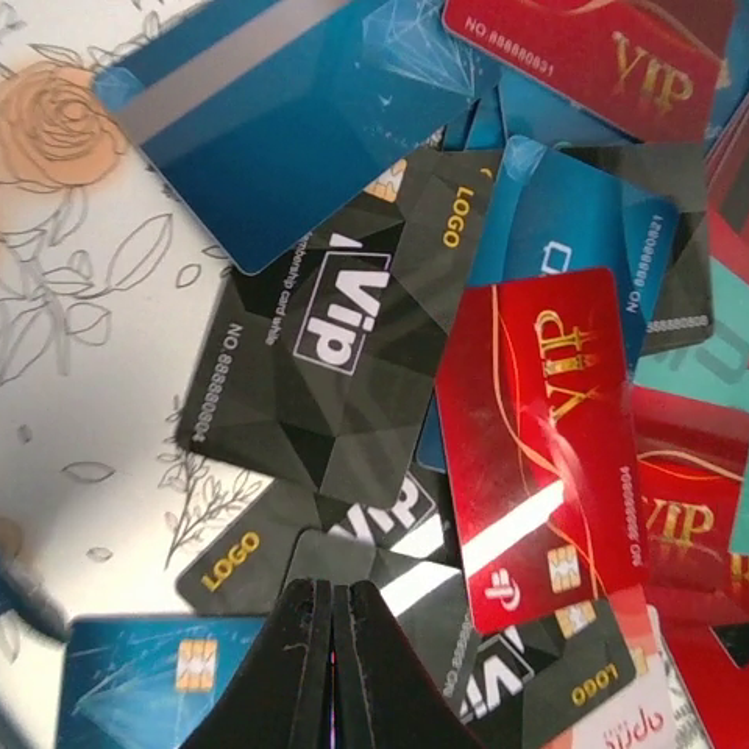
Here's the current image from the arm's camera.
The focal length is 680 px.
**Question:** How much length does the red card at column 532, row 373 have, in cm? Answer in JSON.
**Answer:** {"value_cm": 8.4}

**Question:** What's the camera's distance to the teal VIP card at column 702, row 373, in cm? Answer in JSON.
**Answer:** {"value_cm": 18.9}

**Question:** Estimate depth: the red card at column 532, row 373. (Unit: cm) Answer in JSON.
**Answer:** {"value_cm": 17.0}

